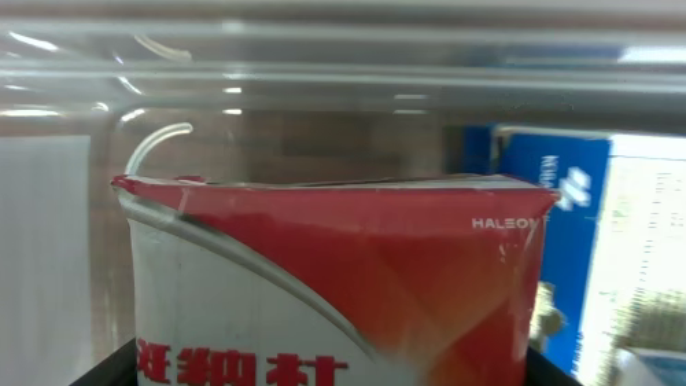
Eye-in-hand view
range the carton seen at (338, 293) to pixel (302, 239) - 1 cm
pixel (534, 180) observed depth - 11 cm
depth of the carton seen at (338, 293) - 7 cm
